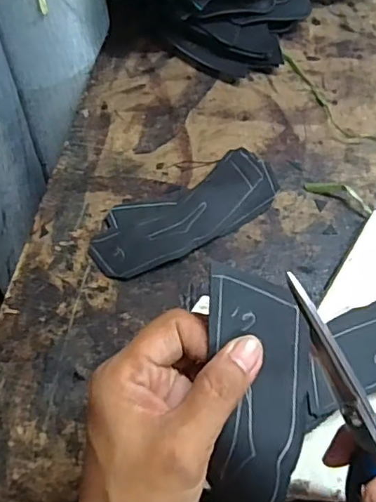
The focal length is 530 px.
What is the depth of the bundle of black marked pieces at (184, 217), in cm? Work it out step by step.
Endpoints: (92, 260), (271, 173)
Actual span ≈ 17.1 cm
Span in pixels = √((271 - 92)² + (260 - 173)²) = 199 px
Distance from the camera = focal length · actual span / span in pixels = 530 · 17.1 / 199 = 45.5 cm
